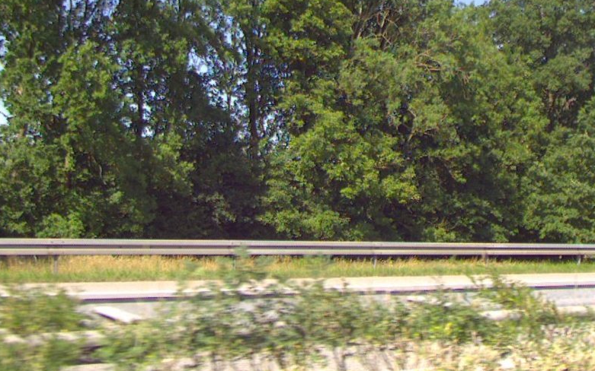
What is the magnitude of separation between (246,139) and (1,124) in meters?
20.9

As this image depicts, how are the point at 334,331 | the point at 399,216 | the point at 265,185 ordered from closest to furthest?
the point at 334,331
the point at 265,185
the point at 399,216

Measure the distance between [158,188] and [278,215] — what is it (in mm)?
7133

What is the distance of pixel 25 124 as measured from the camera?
40.7 m

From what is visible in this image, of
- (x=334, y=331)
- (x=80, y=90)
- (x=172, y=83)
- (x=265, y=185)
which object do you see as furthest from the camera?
(x=265, y=185)

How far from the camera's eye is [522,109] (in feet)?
188

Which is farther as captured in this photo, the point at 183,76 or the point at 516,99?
the point at 516,99

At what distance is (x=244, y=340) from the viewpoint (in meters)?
3.20

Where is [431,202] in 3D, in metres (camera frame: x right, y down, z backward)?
(10.31, 1.33, -58.57)

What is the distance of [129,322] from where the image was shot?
116 inches

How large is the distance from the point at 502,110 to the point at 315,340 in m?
63.6

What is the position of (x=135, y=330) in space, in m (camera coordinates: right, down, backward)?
(-0.64, 0.55, -2.92)

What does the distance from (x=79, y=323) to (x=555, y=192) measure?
5037cm

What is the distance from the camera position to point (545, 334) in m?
4.65

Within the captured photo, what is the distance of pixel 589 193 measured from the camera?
5021cm

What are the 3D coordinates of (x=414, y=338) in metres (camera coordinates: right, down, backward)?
(0.58, 0.73, -3.71)

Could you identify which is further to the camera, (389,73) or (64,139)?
(389,73)

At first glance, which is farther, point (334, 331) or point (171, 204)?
point (171, 204)

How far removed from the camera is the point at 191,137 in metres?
40.3

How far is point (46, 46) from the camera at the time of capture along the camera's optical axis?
35744 mm

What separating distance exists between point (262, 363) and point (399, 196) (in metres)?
51.5

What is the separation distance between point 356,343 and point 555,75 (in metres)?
58.3

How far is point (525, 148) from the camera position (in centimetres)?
5660
